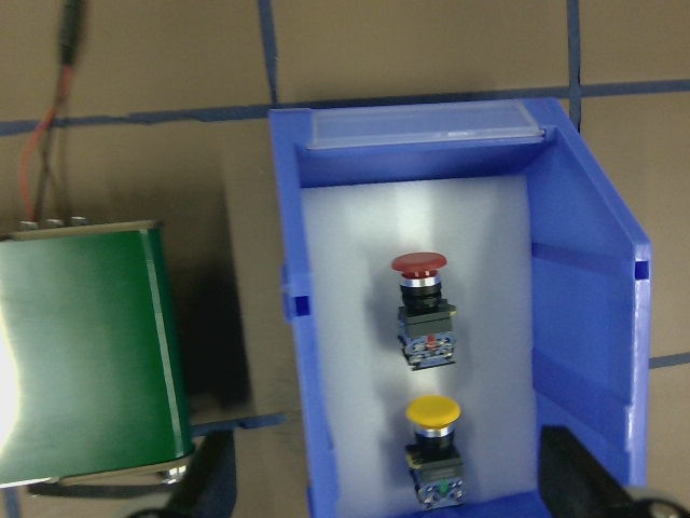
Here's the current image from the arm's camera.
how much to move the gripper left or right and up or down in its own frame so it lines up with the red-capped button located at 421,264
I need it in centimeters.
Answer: To center the red-capped button located at 421,264 on the tool axis, the gripper moves 3.7 cm to the right and 3.4 cm up.
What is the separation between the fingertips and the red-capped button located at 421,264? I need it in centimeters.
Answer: About 18.9 cm from the red-capped button located at 421,264.
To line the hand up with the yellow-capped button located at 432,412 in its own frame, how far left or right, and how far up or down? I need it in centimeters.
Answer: The in-plane displacement from the gripper axis to the yellow-capped button located at 432,412 amounts to 5.0 cm to the right and 7.6 cm down.
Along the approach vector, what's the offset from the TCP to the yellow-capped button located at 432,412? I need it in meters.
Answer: 0.196 m ahead.
